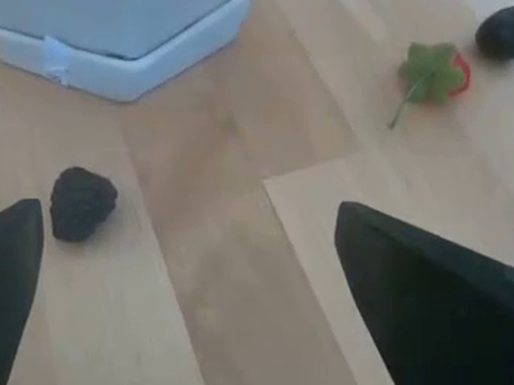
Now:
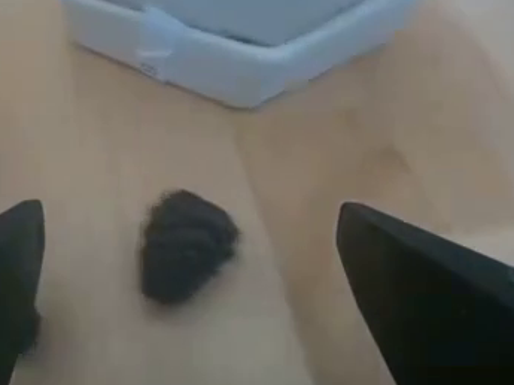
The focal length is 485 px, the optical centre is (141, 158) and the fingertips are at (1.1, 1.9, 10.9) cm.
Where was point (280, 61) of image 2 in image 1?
[146, 68]
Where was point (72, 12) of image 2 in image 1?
out of view
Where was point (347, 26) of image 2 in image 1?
[191, 37]
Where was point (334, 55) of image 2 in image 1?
[188, 57]
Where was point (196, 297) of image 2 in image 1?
[93, 237]
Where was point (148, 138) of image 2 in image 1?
[55, 129]
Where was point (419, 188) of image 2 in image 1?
[246, 147]
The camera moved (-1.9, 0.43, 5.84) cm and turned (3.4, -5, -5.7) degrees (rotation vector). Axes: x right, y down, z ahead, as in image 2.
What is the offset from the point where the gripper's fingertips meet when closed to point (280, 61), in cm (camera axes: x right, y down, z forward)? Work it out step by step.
Match in image 1: (146, 68)
Lens distortion: small
With the camera's turn undone = (146, 68) rotated by (-3.4, 5, 5.7) degrees = (196, 100)
Shift in x = 196 - 280 = -84 px
Pixels from centre = 196 - 141 = 55 px
Depth = (focal length * move right - pixels from centre * move ahead) / shift = (485 * (-1.9) - 55 * 5.84) / (-84) = (-921.5 - 321.2) / (-84) = -1242.7 / (-84) = 14.8 cm
Right of the camera = (x - centre x) * depth / focal length = (280 - 141) * 14.8 / 485 = 4.2 cm
Down from the camera = (y - centre y) * depth / focal length = (61 - 158) * 14.8 / 485 = -3.0 cm
Offset = (right, down, depth) - fingertips = (4.2, -3.0, 14.8) - (1.1, 1.9, 10.9) = (3.1, -4.9, 3.9) cm
Between the fingers? no
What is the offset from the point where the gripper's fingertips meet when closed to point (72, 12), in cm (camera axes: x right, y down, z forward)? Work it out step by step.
Match in image 1: out of view, so can't triangulate
Estimated depth ≈ 16.3 cm
Right of the camera = (x - centre x) * depth / focal length = (72 - 141) * 16.3 / 485 = -2.3 cm
Down from the camera = (y - centre y) * depth / focal length = (12 - 158) * 16.3 / 485 = -4.9 cm
Offset = (right, down, depth) - fingertips = (-2.3, -4.9, 16.3) - (1.1, 1.9, 10.9) = (-3.4, -6.8, 5.4) cm
Between the fingers? no
